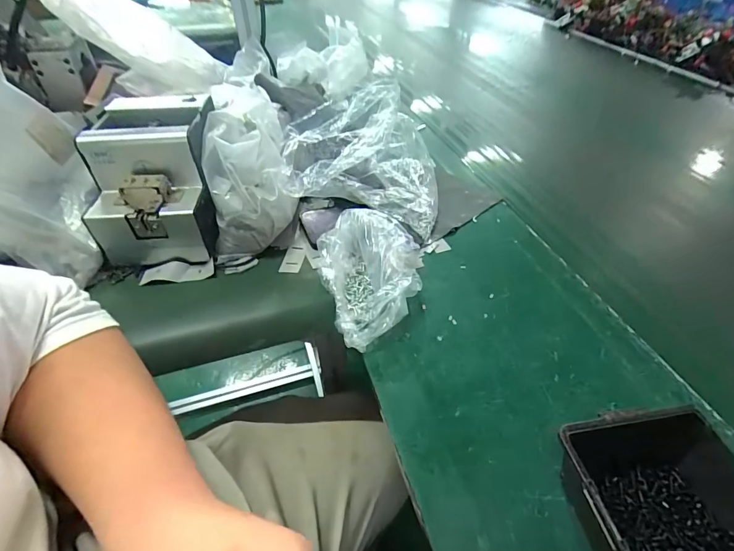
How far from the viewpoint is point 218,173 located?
0.48 m

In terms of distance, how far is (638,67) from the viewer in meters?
1.14

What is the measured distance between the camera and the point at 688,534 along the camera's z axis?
0.930ft

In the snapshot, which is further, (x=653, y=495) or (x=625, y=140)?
(x=625, y=140)

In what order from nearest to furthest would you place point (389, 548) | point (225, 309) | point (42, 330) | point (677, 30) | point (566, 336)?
point (42, 330), point (566, 336), point (225, 309), point (389, 548), point (677, 30)

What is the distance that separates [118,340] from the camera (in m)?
0.31

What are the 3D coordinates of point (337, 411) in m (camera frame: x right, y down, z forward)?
(-0.041, 0.192, 0.561)

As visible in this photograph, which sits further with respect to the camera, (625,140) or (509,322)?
(625,140)

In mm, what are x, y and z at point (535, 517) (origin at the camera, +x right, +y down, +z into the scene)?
(129, 185, 306)

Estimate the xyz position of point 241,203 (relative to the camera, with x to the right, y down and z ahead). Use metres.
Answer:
(-0.149, -0.086, 0.475)

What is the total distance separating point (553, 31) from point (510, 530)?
163.1cm

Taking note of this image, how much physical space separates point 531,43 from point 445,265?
3.742ft

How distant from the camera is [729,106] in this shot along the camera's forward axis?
94.6cm

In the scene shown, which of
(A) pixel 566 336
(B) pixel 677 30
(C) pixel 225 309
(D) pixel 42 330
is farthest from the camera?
(B) pixel 677 30

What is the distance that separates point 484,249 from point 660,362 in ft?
0.74

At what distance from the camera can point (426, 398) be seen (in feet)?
1.23

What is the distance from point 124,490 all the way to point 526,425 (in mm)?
308

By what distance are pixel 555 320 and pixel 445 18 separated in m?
2.28

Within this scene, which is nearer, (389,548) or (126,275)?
(126,275)

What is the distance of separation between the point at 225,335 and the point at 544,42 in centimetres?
137.5

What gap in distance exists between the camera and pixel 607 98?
1.21m

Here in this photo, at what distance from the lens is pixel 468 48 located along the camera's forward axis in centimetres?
183.2

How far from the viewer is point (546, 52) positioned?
50.58 inches
